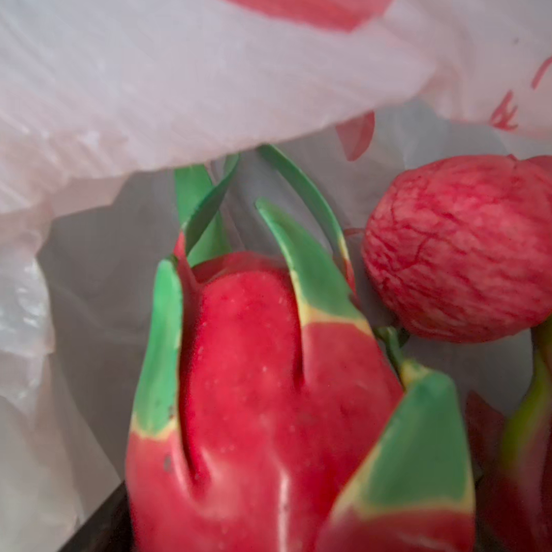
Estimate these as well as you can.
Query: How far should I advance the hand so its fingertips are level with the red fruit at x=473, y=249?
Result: 27 millimetres
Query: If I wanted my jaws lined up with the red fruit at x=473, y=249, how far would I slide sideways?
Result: right: 50 millimetres
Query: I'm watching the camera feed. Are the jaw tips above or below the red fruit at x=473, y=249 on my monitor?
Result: below
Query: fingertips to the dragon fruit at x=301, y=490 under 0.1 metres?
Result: yes
